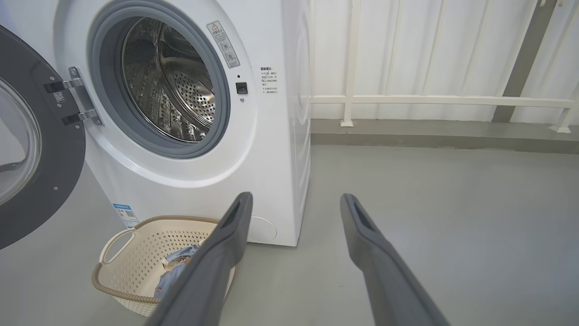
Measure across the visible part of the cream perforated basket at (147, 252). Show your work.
Physical span: about 22.4 cm
Endpoints: (114, 297), (175, 215)
Span in pixels = sqrt((175 - 114)^2 + (297 - 215)^2) = 102 px
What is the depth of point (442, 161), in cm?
100.5
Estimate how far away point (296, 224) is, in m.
0.573
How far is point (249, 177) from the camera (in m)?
0.516
